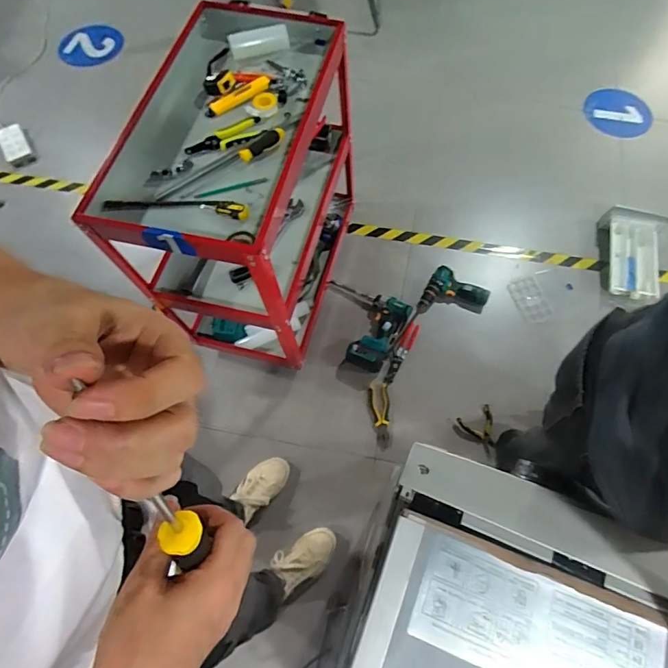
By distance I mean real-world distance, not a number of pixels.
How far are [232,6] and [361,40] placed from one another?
0.79 m

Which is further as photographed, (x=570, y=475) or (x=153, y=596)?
(x=570, y=475)

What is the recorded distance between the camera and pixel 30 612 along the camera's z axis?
30.3 cm

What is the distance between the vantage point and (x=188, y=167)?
85.0cm

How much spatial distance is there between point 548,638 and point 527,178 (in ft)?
4.57

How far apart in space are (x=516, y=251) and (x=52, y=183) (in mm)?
1502

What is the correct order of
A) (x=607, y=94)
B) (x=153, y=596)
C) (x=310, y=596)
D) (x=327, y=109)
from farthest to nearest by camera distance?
(x=607, y=94) > (x=310, y=596) > (x=327, y=109) > (x=153, y=596)

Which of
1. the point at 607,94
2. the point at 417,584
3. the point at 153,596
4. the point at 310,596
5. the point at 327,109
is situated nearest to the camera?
the point at 153,596

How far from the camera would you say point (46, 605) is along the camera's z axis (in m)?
0.31

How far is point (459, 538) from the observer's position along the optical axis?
0.48m

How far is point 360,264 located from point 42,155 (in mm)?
1035

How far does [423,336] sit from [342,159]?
599 millimetres

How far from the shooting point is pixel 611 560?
1.490 ft

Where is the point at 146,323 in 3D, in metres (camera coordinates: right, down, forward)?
(-0.087, -0.005, 0.218)

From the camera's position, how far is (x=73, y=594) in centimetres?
32.5

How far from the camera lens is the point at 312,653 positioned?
1.18 metres

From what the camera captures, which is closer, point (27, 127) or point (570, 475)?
point (570, 475)

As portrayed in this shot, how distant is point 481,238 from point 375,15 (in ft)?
2.69

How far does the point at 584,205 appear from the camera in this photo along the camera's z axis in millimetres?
1401

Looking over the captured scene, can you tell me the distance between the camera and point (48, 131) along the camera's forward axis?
1.45 m

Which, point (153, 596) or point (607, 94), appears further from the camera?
point (607, 94)

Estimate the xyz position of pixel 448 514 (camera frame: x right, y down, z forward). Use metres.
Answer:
(0.137, 0.210, 0.520)

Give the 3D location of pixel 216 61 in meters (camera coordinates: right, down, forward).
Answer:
(-0.228, -0.539, 0.880)
